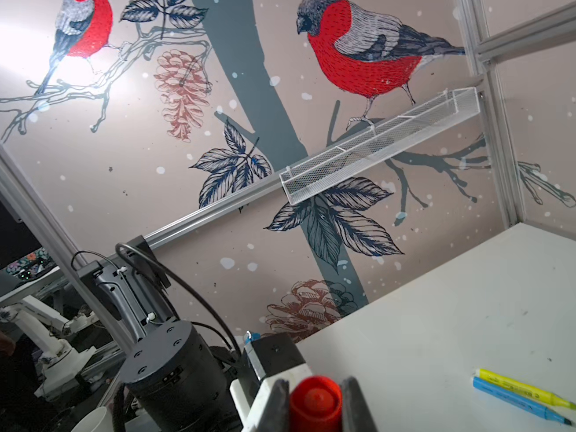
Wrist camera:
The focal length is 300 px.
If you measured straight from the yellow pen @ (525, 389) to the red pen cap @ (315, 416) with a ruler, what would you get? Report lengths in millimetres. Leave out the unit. 492
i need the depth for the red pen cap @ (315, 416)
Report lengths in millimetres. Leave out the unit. 75
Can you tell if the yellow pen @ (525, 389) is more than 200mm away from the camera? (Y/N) Y
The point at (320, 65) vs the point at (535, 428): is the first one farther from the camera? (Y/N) Y
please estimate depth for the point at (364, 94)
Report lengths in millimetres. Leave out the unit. 687
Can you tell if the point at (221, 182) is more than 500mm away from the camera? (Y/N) Y
